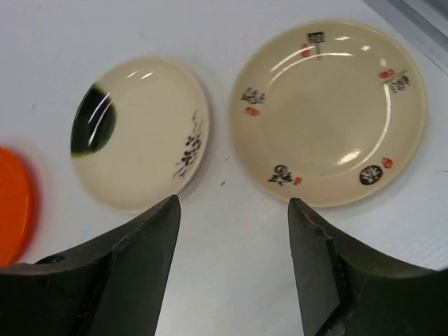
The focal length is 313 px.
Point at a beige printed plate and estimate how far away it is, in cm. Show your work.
Location: (329, 110)
Edges: (228, 113), (426, 113)
Span in pixels = 426 - 228 = 198 px
Actual span: about 15.3 cm
Depth = focal length * actual span / span in pixels = 313 * 15.3 / 198 = 24.2 cm
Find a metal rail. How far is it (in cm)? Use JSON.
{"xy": [437, 23], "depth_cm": 25.4}
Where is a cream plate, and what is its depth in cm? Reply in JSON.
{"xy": [140, 142], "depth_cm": 30.1}
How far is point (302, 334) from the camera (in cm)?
23.5
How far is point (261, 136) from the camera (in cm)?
26.6
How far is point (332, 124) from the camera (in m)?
0.251
